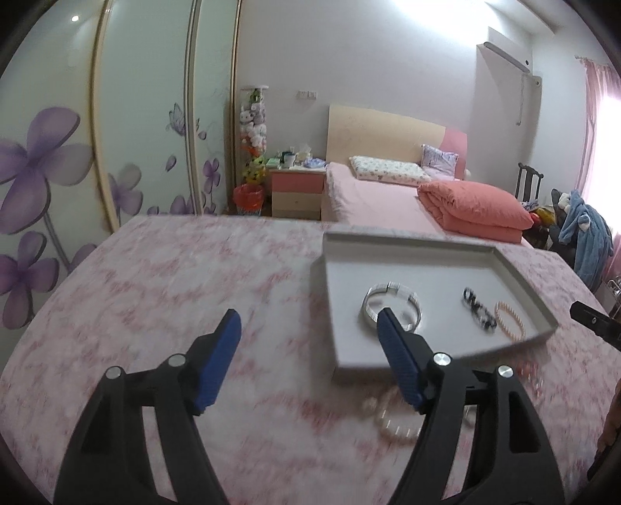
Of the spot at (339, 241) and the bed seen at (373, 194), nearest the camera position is the spot at (339, 241).
